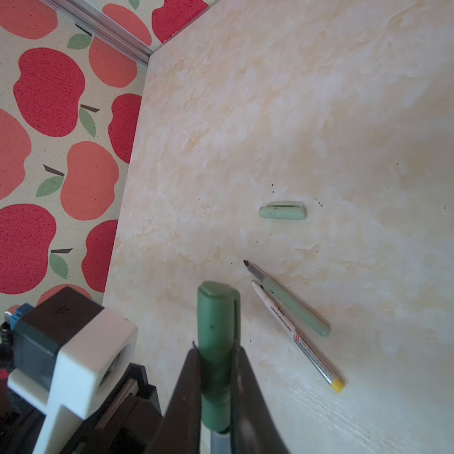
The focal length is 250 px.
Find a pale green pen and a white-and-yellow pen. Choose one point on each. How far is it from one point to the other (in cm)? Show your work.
Pale green pen: at (273, 287), depth: about 28.6 cm
White-and-yellow pen: at (315, 358), depth: about 24.1 cm
Gap in the image plane: about 6.0 cm
Depth gap = 28.6 - 24.1 = 4.5 cm
Total distance = sqrt(gap in the image plane^2 + depth gap^2) = sqrt(6.0^2 + 4.5^2) = 7.5 cm
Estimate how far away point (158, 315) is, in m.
0.45
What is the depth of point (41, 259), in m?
0.59
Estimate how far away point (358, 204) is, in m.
0.24
